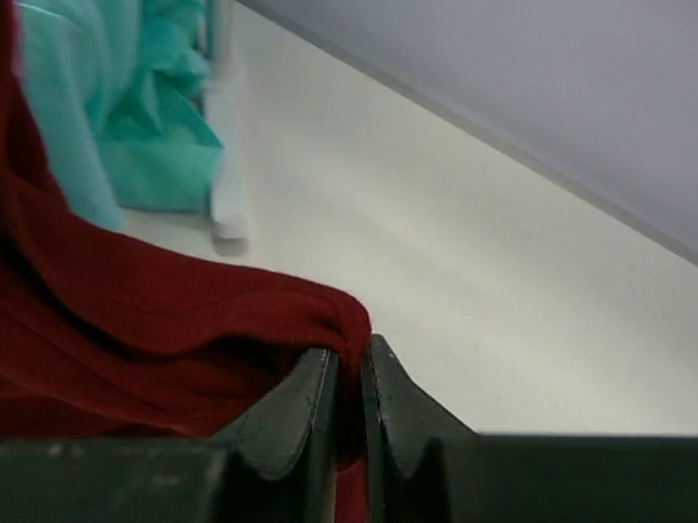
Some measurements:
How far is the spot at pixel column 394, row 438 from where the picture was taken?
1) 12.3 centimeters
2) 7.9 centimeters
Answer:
2
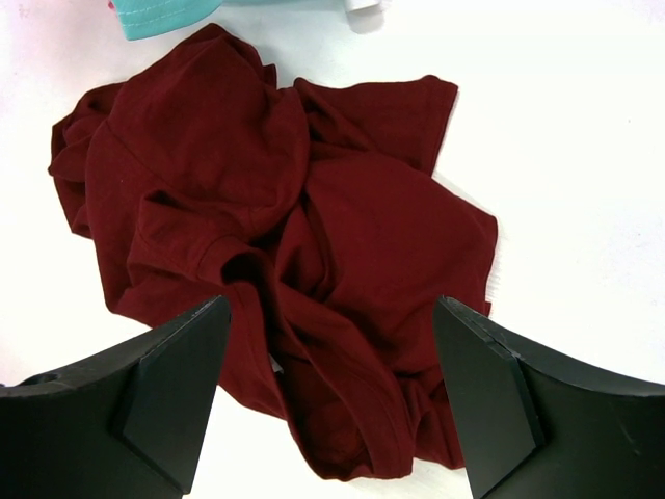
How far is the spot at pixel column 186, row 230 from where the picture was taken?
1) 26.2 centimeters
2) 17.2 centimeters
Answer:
1
